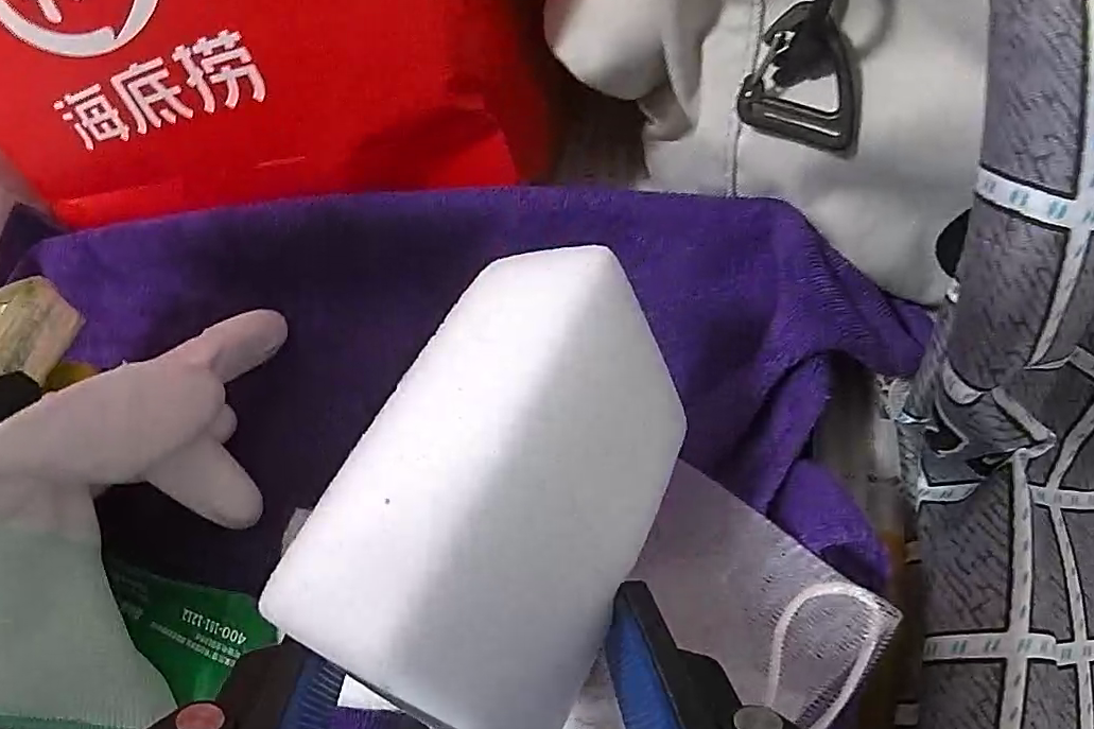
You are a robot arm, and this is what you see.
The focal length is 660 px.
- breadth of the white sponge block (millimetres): 53
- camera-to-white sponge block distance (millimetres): 89
